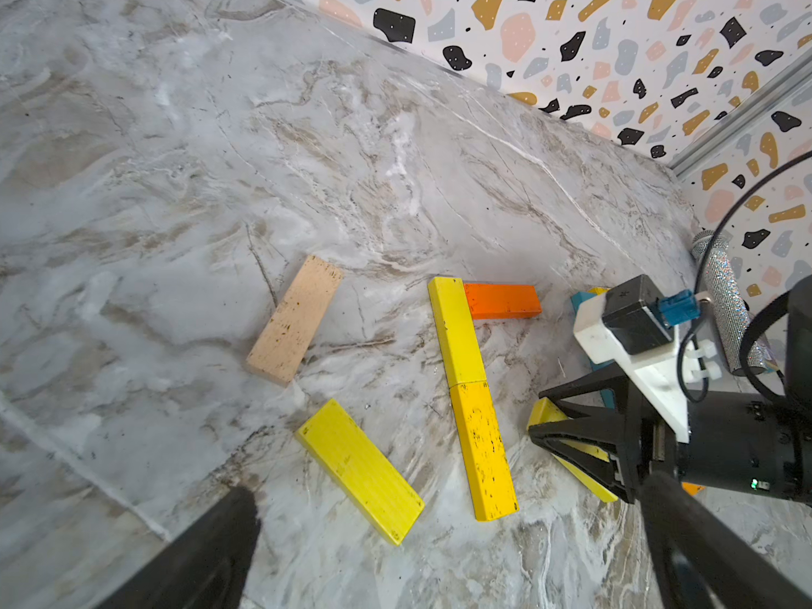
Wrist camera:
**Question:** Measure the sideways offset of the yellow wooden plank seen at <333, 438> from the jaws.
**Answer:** Left: 6.3 centimeters

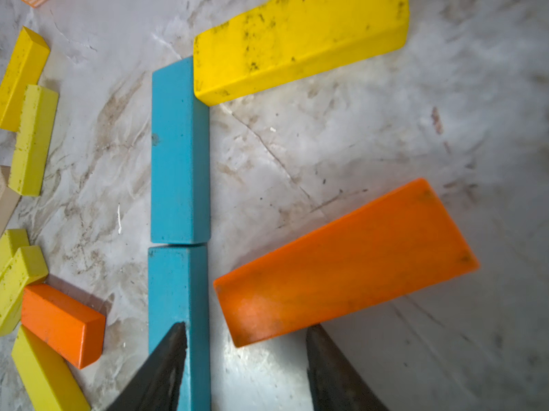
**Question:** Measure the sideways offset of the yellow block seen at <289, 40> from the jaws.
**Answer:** Right: 1.6 centimeters

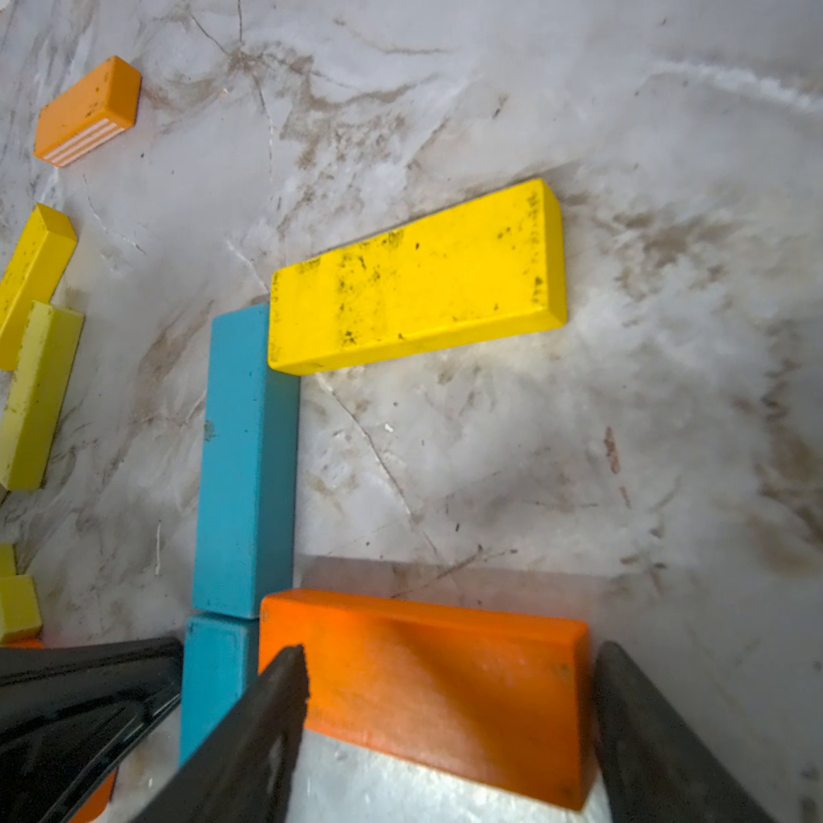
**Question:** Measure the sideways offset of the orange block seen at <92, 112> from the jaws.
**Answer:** Left: 18.5 centimeters

